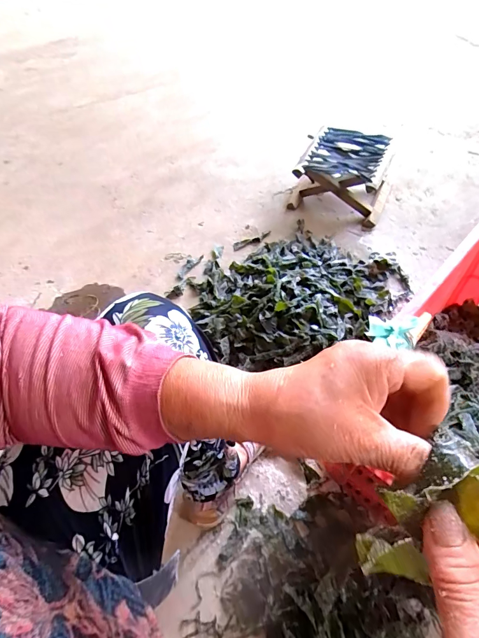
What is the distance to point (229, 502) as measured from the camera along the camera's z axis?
0.575 meters

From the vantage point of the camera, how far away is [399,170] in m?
1.177

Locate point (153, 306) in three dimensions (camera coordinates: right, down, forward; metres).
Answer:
(-0.076, -0.011, 0.316)

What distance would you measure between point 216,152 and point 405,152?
0.677m

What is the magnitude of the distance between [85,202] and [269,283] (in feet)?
2.442

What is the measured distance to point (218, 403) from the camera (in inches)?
7.63

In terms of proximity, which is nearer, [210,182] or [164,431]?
[164,431]

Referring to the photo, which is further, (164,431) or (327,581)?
(327,581)

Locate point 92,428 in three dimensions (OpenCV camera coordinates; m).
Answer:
(-0.089, 0.067, 0.218)

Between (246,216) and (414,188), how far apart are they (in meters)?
0.531

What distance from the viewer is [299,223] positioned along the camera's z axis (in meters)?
1.011

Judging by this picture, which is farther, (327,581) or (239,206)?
(239,206)

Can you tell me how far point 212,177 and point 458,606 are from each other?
1161mm

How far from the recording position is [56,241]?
1.017m

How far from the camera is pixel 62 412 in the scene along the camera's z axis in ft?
0.707

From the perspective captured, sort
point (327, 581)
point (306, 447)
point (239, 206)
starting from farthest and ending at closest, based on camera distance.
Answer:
point (239, 206) > point (327, 581) > point (306, 447)

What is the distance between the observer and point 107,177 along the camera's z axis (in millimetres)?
1298

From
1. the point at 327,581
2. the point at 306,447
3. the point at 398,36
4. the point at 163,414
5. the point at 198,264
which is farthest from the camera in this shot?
the point at 398,36

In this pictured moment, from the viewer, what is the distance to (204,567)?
55.2 centimetres

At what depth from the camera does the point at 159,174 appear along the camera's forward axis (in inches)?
48.53

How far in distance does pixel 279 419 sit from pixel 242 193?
1038 mm

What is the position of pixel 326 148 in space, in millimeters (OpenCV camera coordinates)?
(246, -484, 1016)

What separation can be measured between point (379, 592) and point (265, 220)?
2.856 ft
